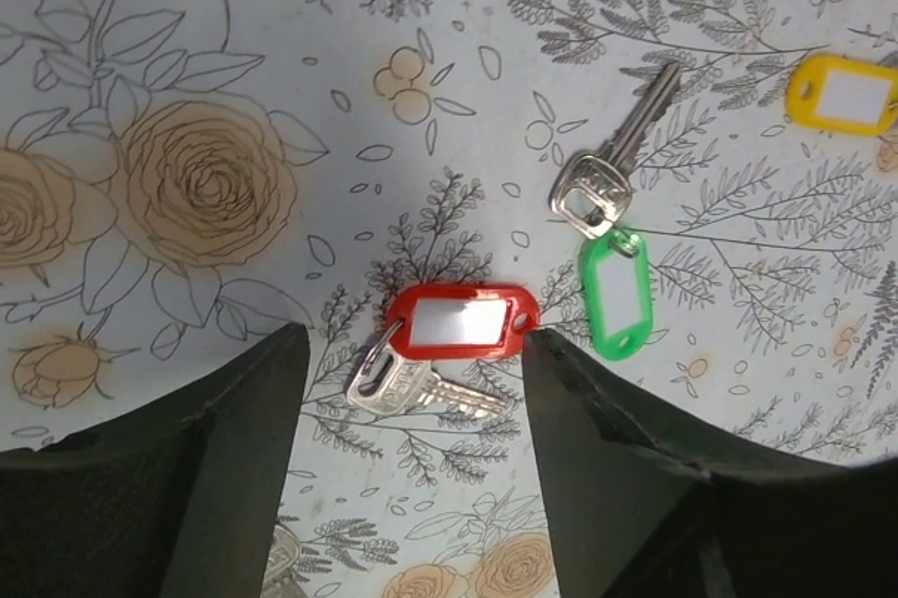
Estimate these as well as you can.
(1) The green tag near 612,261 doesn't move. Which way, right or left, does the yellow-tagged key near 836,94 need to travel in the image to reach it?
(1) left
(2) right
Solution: 1
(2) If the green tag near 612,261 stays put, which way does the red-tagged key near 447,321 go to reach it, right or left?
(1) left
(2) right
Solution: 2
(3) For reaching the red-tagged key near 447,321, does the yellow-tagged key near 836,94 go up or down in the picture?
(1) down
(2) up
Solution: 1
